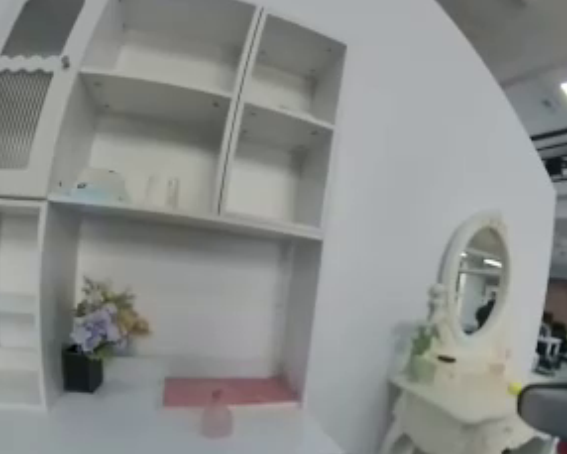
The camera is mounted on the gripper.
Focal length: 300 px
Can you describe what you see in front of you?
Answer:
I see a white desk with open shelves above it, holding a few small items, and a white vanity with an oval mirror standing against the wall to the right.
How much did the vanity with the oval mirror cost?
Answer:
I can't tell its price from the picture.
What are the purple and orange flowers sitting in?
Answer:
A black pot
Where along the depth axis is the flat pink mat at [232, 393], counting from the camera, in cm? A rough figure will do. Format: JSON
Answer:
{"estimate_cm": 83}
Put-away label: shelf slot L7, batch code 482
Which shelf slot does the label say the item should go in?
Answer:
Shelf slot L7
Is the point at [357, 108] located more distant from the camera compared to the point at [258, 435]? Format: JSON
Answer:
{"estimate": true}
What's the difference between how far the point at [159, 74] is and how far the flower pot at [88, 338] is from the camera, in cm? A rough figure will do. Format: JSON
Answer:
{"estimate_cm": 24}
